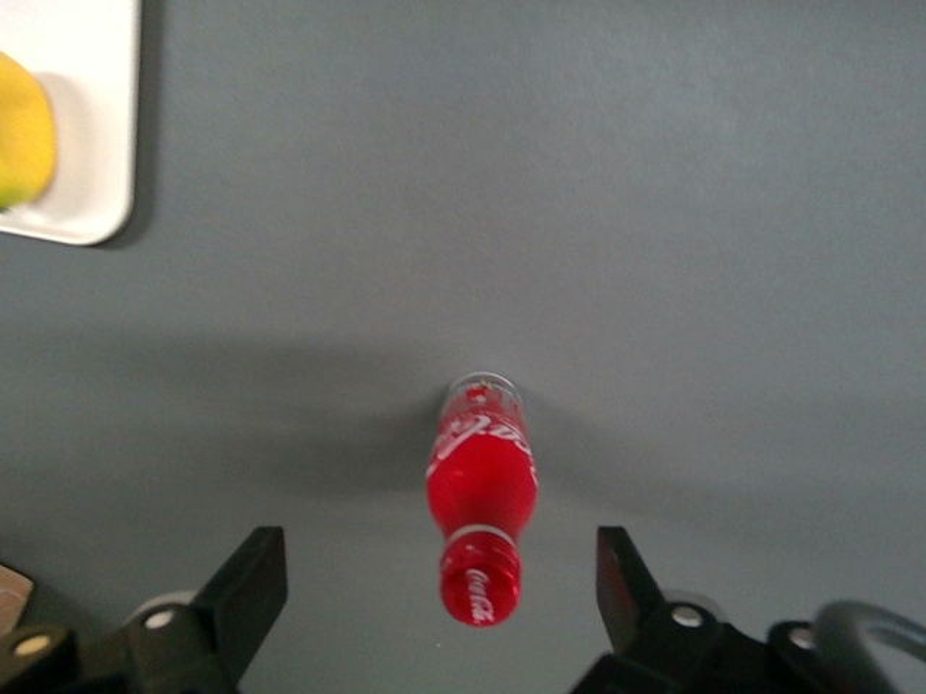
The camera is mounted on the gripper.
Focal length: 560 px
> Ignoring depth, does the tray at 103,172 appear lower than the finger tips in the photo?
no
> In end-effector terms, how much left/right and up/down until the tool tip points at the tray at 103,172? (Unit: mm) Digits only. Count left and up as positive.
(210, 134)
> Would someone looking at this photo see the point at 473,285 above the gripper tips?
yes
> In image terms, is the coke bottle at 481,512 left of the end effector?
no
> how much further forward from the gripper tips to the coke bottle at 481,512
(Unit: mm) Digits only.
56
